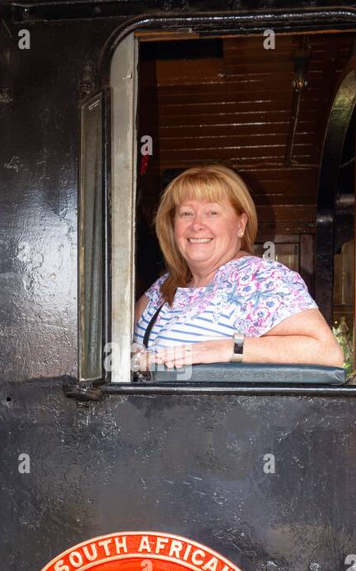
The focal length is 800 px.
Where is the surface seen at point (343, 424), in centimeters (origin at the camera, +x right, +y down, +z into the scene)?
(36, 30, 174)

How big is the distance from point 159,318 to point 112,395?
0.39m

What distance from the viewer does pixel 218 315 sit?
2.04 m

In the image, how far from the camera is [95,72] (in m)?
1.88

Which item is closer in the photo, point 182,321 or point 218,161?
point 182,321

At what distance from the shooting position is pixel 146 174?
12.0 feet

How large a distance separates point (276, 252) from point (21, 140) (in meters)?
2.10

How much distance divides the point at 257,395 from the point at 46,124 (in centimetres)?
78

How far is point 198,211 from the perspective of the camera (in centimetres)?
223

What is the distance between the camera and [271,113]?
351 cm

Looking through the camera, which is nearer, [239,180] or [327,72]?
[239,180]

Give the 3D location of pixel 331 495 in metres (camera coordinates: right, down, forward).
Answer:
(0.34, 0.46, 1.74)

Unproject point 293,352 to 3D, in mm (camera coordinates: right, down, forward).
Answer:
(266, 156, 1855)

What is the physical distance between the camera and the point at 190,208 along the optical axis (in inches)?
88.2

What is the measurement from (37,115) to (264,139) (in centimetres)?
187

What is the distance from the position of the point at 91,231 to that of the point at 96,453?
51 cm

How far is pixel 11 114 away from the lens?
6.25 feet

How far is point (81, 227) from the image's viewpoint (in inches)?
72.5

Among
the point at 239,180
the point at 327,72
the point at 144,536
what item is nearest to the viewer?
the point at 144,536

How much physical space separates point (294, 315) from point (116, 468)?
1.84 feet

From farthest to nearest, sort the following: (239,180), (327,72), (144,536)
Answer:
(327,72) → (239,180) → (144,536)

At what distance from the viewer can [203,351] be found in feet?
6.10

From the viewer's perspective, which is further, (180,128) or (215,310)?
(180,128)
